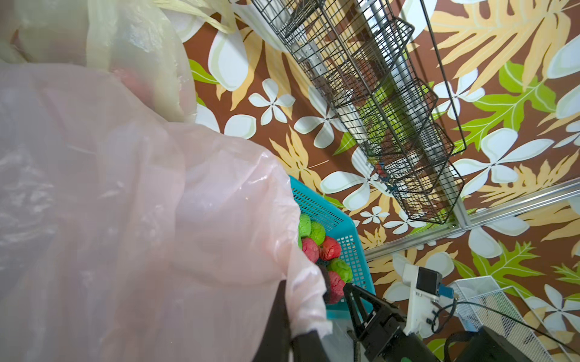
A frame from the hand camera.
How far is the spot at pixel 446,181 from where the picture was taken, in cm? Around 54.8 centimeters
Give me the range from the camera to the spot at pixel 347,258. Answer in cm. Around 61.3 centimeters
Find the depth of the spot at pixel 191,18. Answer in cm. Around 34.1 centimeters
